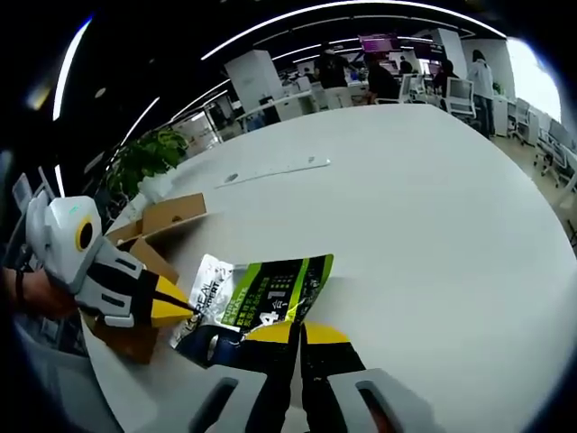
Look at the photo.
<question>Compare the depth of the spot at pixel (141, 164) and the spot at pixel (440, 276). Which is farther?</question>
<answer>spot at pixel (141, 164)</answer>
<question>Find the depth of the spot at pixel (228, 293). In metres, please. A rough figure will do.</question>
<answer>0.17</answer>
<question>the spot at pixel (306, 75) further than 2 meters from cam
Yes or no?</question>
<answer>Yes</answer>
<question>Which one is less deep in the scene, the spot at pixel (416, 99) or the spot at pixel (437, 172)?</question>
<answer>spot at pixel (437, 172)</answer>
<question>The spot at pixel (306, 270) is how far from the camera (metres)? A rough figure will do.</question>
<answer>0.15</answer>
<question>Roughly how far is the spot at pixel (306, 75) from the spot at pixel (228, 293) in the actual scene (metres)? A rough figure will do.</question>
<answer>5.95</answer>
